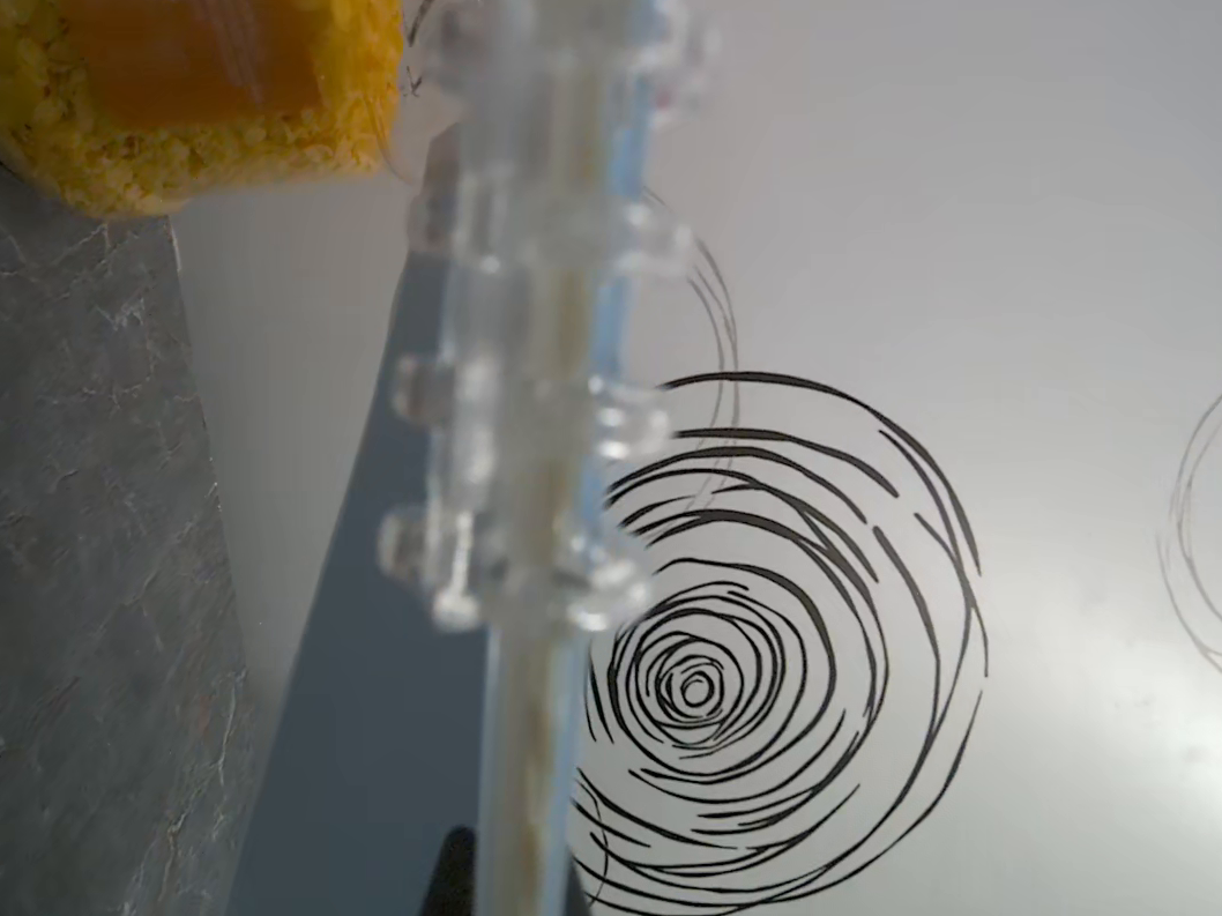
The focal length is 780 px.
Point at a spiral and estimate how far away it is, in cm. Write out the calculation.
Position in the image: (780, 704)
Opposite edges: (758, 906), (822, 384)
Apparent size = √((822 − 758)² + (906 − 384)²) = 526 px
Physical size ≈ 31.2 cm
Distance from the camera = focal length × physical size ÷ apparent size = 780 × 31.2 ÷ 526 = 46.3 cm
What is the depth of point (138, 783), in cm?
28.7
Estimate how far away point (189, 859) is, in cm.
32.2
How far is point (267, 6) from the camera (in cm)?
20.6
